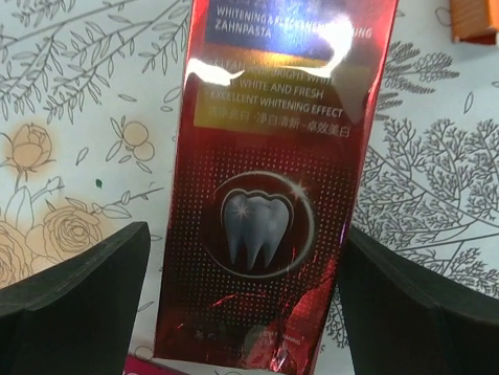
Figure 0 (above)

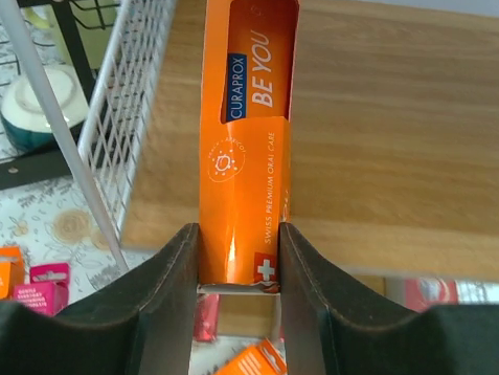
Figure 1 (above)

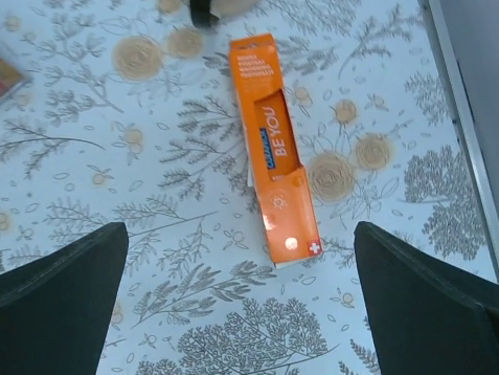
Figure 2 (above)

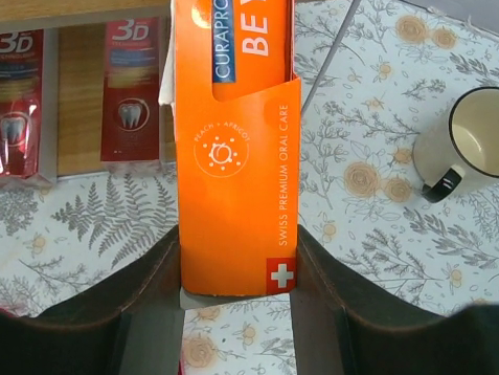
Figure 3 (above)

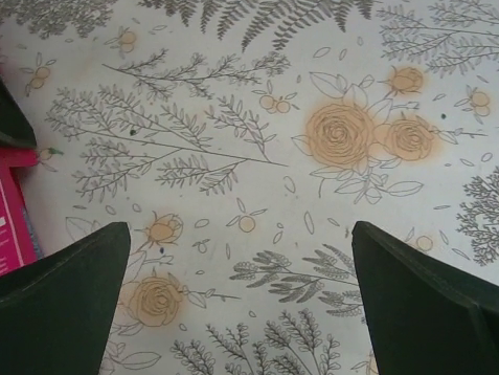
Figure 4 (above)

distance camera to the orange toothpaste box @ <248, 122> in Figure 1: 148mm
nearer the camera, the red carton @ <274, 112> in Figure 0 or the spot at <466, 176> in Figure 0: The red carton @ <274, 112> in Figure 0
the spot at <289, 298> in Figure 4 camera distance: 221mm
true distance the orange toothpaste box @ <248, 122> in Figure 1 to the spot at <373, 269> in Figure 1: 93mm
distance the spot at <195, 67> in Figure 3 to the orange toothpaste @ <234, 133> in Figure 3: 22mm
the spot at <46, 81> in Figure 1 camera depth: 89mm
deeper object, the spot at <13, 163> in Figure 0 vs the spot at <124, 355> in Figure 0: The spot at <13, 163> in Figure 0
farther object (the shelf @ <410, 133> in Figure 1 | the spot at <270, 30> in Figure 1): The shelf @ <410, 133> in Figure 1
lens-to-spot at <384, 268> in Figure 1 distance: 189mm
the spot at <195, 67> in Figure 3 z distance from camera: 117mm
